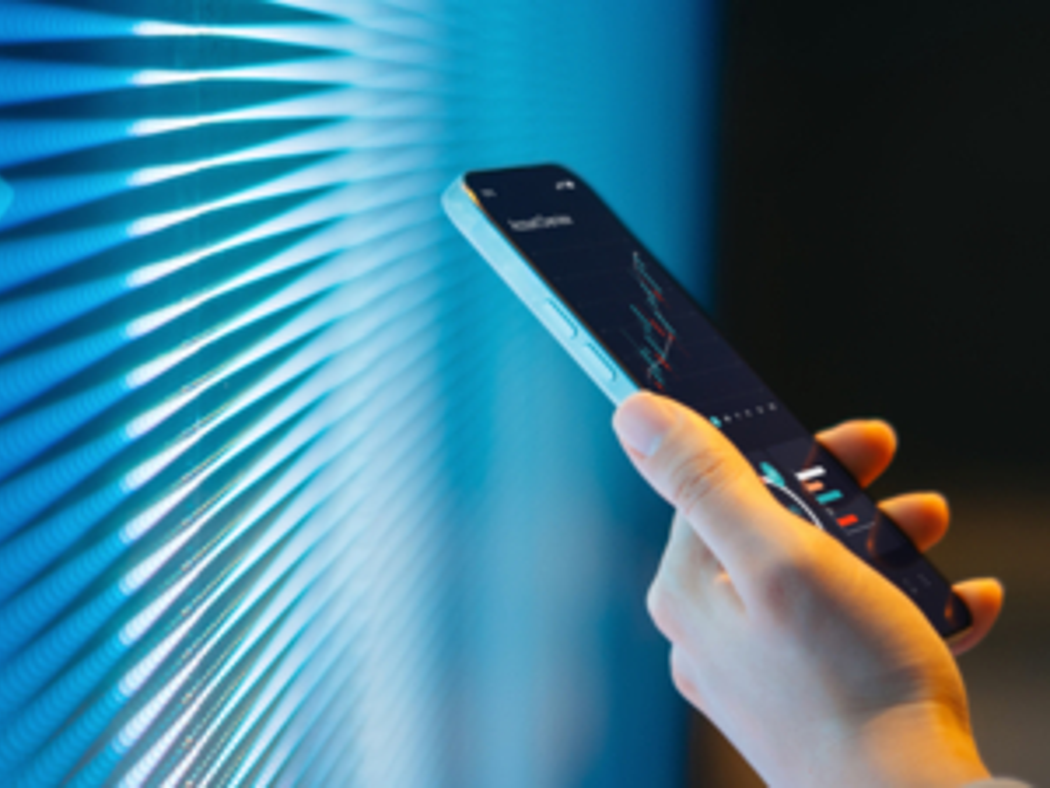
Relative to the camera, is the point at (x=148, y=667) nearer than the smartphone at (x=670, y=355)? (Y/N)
Y.
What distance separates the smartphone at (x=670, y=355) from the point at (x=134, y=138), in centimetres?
Estimated: 12.6 cm.
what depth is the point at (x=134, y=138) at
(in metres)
Roughly 0.259 m.
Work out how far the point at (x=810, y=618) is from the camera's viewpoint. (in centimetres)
The point at (x=810, y=618) sits about 29.8 cm away.
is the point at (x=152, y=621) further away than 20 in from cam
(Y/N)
N.
